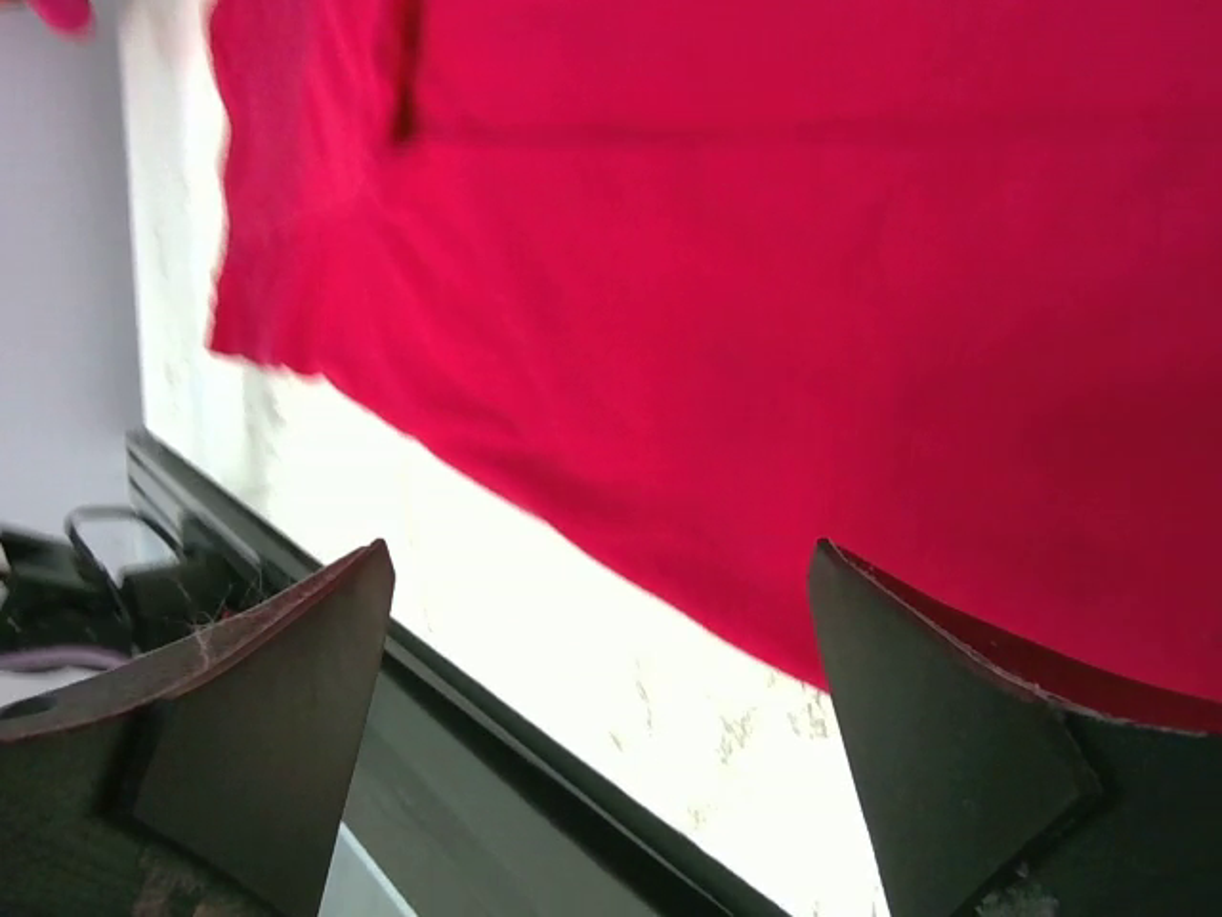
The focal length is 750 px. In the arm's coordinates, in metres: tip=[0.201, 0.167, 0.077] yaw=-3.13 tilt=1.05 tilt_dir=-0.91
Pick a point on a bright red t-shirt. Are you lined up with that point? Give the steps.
Bright red t-shirt: pixel (736, 285)
Going straight down, the gripper lands at: (784, 521)
Gap right in the picture ≈ -0.014 m
Gap up in the picture ≈ 0.061 m
Picture right, in the arm's axes = (cos(yaw), sin(yaw)) = (cos(-3.13), sin(-3.13)) = (-1.000, -0.012)
Picture up, in the arm's axes = (-sin(yaw), cos(yaw)) = (0.012, -1.000)
Move = gap right * picture right + gap up * picture up = -0.014 * (-1.000, -0.012) + 0.061 * (0.012, -1.000) = (0.015, -0.061) m
Goal = tip + move = (0.201, 0.167) + (0.015, -0.061) = (0.216, 0.106) m
Length of the move = sqrt(0.015^2 + (-0.061)^2) = 0.063 m
Lined up (within 0.02 m)? 0.063 >= 0.02, so no
